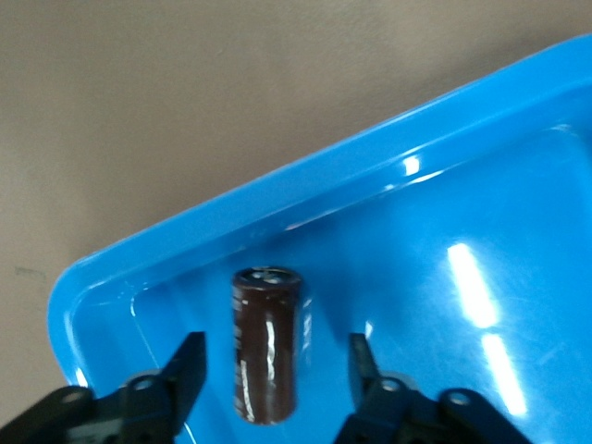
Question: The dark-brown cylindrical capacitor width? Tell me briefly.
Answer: Probably around 2.3 centimetres.

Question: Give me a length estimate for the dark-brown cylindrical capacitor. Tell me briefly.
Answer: 6.3 centimetres.

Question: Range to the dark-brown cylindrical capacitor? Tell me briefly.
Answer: Looks like 13.5 centimetres.

